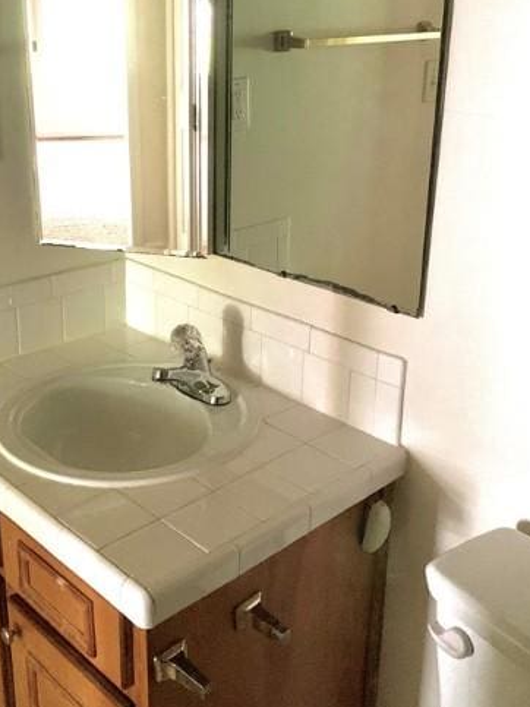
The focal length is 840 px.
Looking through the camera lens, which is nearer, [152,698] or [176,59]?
[152,698]

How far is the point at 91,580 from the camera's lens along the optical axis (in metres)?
1.14

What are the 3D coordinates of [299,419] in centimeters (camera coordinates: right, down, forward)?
(6, 12, 150)

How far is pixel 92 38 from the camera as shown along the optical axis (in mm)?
1525

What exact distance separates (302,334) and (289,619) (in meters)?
0.48

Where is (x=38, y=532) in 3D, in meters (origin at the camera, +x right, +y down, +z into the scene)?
(-0.33, 0.26, 1.22)

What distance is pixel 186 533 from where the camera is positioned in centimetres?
118

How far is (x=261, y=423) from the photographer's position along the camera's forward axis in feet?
4.87

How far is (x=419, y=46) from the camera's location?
1244 millimetres

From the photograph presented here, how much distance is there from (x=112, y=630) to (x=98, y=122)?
93cm

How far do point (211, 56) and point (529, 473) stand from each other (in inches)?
35.5

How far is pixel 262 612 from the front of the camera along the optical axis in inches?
50.1

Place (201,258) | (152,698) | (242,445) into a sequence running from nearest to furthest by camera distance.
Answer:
(152,698) < (242,445) < (201,258)

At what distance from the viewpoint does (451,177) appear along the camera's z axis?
3.98 feet

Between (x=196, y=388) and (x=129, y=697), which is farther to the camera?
(x=196, y=388)

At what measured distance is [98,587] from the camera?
1.13 meters

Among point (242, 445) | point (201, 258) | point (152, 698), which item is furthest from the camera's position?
point (201, 258)

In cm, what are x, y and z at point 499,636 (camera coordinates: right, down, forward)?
(29, 35, 110)

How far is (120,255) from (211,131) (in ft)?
1.32

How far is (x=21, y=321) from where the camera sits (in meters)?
1.71

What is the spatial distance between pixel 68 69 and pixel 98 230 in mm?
317

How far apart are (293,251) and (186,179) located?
261 millimetres

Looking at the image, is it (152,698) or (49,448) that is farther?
(49,448)
